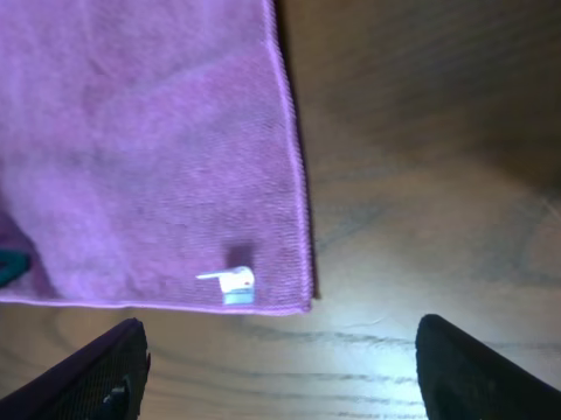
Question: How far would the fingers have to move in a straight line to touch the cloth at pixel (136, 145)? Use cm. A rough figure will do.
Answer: About 19 cm.

